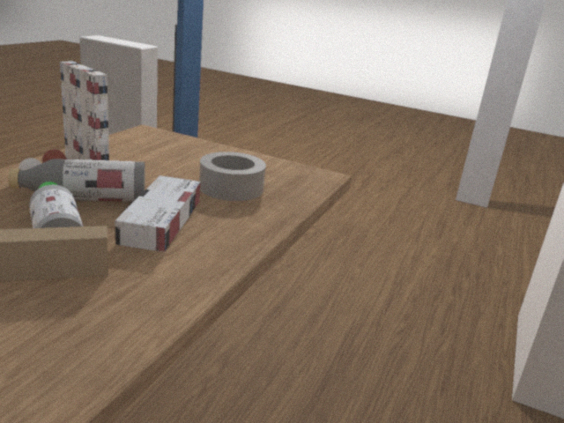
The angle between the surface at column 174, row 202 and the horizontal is 0 deg.
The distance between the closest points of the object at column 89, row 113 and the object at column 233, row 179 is 158 mm.
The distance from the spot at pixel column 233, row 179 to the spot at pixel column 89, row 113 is 265 mm.
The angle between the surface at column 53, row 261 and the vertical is 0 deg.
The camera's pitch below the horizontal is 24 deg.
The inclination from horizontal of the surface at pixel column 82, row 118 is 90 deg.
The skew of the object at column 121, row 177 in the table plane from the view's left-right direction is 11 deg.
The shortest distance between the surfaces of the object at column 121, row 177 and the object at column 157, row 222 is 6 mm.
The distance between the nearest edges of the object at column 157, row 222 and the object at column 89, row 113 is 124 mm.
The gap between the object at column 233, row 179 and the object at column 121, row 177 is 93 mm.
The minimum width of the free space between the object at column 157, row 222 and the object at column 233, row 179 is 31 mm.
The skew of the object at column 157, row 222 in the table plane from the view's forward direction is 4 deg.
